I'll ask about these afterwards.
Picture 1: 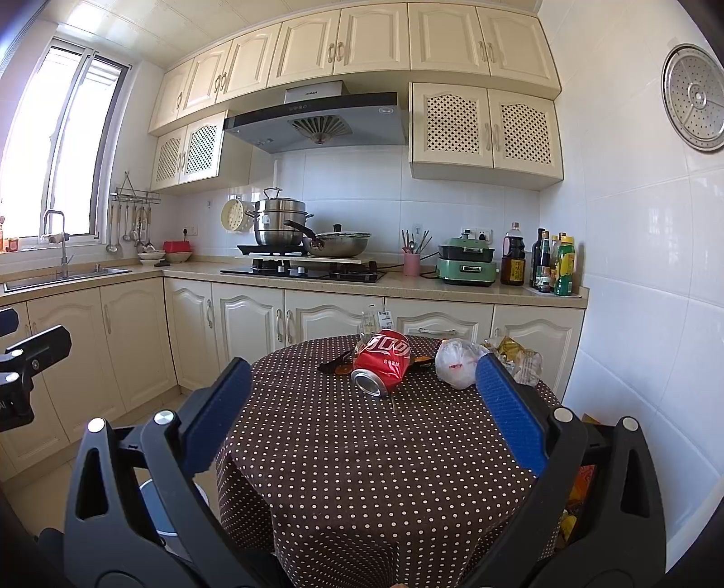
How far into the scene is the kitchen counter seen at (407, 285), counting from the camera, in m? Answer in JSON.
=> {"value_m": 1.061}
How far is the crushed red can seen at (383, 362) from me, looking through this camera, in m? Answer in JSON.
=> {"value_m": 0.422}
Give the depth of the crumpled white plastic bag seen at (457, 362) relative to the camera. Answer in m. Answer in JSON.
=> {"value_m": 0.464}
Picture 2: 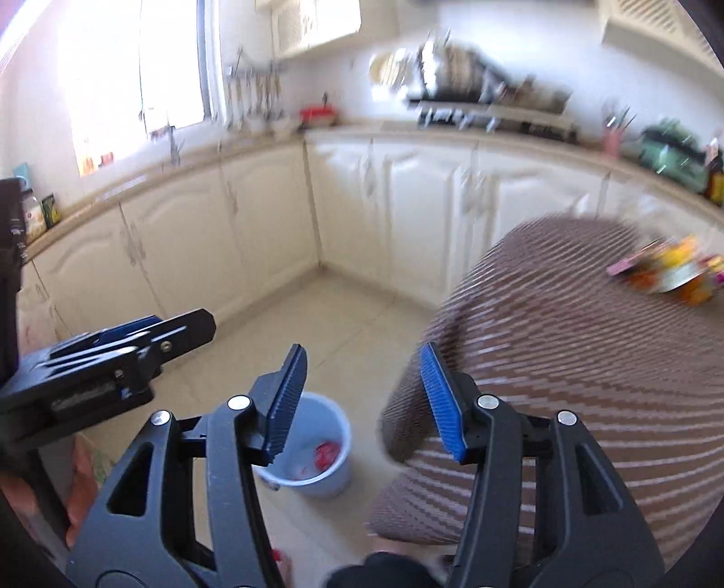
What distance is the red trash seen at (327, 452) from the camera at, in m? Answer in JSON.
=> {"value_m": 0.679}
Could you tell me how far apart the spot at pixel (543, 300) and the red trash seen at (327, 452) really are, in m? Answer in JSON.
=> {"value_m": 0.725}
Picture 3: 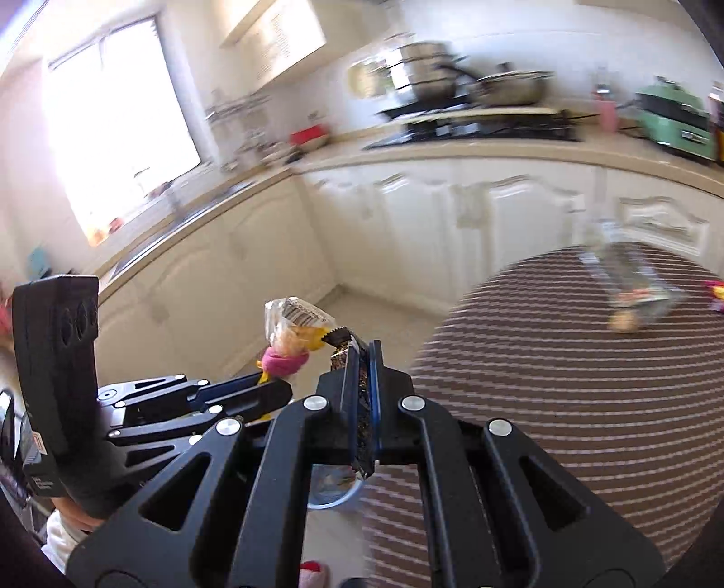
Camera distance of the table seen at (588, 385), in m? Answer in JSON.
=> {"value_m": 0.171}
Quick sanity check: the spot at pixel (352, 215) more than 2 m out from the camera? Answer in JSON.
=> {"value": false}
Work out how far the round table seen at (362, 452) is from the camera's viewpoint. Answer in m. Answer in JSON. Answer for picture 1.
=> {"value_m": 0.280}
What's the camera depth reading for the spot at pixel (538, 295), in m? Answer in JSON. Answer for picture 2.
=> {"value_m": 0.196}
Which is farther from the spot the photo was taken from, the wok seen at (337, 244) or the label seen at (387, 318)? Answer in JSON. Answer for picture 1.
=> {"value": "wok"}
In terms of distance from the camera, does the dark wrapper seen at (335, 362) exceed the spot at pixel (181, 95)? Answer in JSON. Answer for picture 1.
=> {"value": false}
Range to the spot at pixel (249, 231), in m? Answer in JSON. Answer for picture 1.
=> {"value_m": 1.743}
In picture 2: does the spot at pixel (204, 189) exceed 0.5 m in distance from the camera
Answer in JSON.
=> {"value": true}
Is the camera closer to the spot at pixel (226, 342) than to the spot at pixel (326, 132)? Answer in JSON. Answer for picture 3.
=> {"value": true}
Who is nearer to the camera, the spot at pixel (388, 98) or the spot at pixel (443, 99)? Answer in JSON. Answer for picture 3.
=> {"value": "spot at pixel (443, 99)"}
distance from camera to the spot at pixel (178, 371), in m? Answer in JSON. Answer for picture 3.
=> {"value_m": 0.989}
